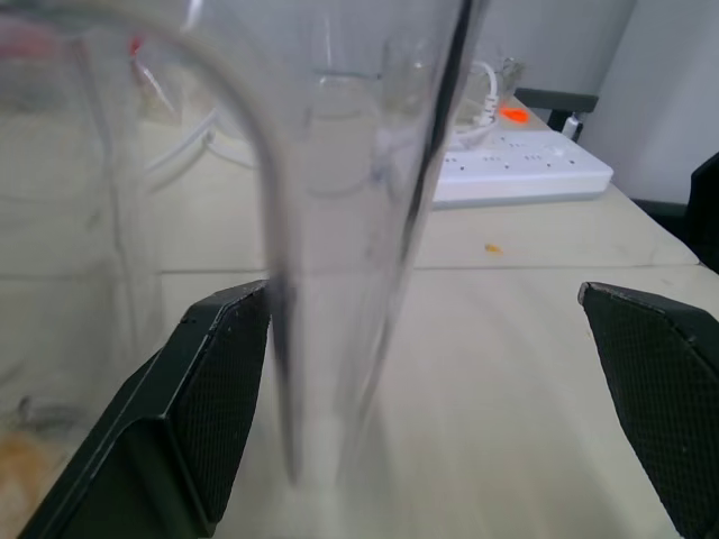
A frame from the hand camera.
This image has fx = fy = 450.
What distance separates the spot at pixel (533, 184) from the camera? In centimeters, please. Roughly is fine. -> Estimated at 36 centimeters.
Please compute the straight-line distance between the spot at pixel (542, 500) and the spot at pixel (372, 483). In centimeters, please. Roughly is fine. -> Best guess: 6 centimeters.
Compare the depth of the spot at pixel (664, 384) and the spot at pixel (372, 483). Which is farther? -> I'd go with the spot at pixel (372, 483).
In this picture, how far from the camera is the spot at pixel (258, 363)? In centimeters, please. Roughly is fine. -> Roughly 9 centimeters from the viewpoint.
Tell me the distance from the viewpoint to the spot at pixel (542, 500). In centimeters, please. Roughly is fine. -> 16 centimeters.
